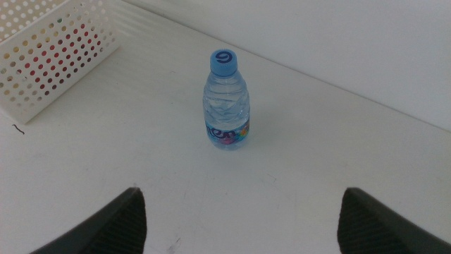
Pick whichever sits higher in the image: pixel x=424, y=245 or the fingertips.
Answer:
the fingertips
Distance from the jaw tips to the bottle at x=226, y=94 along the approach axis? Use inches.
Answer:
11.0
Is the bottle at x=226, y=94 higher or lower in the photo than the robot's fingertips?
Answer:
higher
